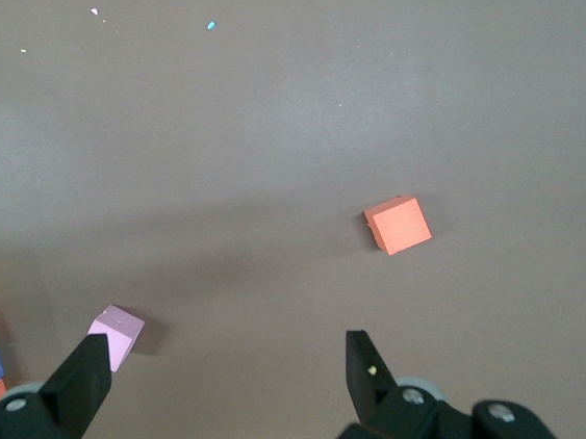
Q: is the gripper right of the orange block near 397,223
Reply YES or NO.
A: NO
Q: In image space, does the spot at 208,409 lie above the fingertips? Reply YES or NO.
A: NO
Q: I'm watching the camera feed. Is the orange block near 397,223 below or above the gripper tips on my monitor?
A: above
